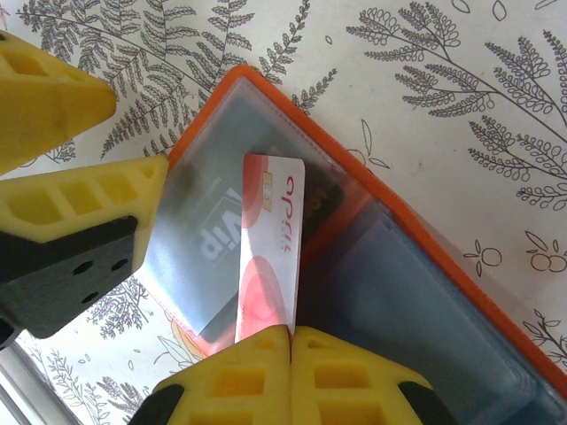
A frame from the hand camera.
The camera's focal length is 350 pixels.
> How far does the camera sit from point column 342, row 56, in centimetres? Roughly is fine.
11 centimeters
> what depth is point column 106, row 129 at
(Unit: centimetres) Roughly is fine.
15 centimeters
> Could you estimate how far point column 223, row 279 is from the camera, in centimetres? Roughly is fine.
14 centimeters
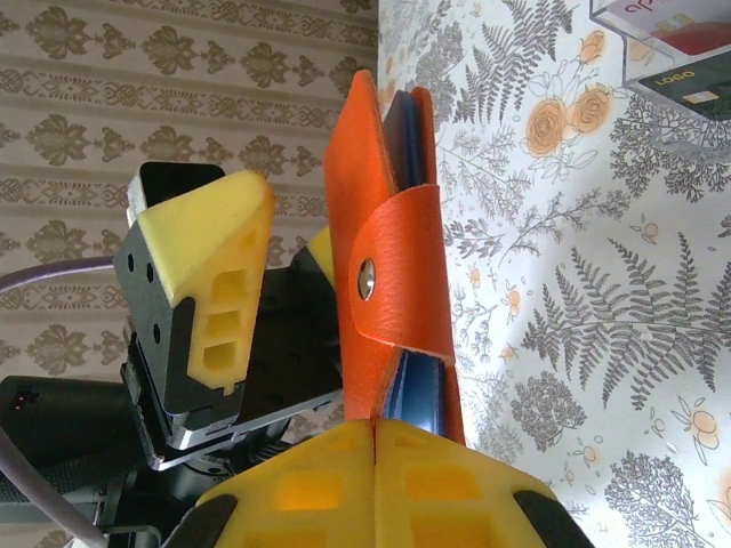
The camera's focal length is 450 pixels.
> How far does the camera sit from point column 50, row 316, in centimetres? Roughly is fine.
58 centimeters
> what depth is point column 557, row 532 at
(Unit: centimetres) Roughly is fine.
5 centimeters
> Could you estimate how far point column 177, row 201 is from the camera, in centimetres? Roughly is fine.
12 centimeters
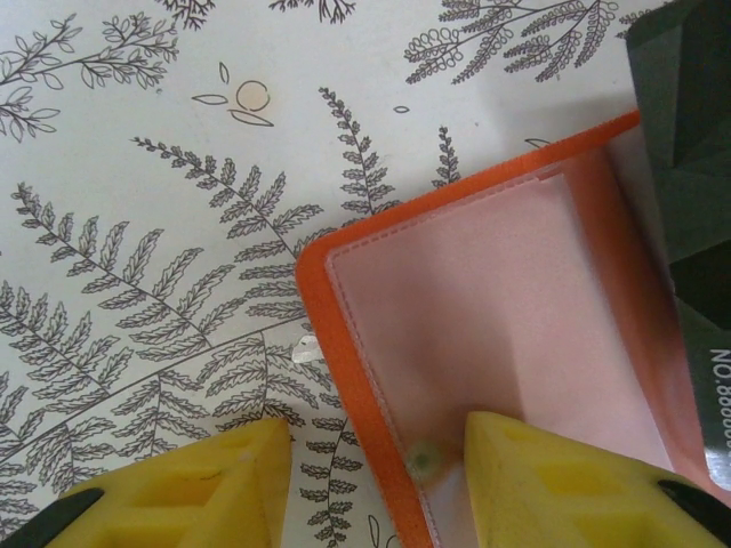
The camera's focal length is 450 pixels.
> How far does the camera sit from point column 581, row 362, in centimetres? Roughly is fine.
10 centimeters
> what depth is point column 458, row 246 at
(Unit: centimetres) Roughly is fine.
10 centimeters
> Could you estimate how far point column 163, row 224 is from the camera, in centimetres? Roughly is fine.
10 centimeters
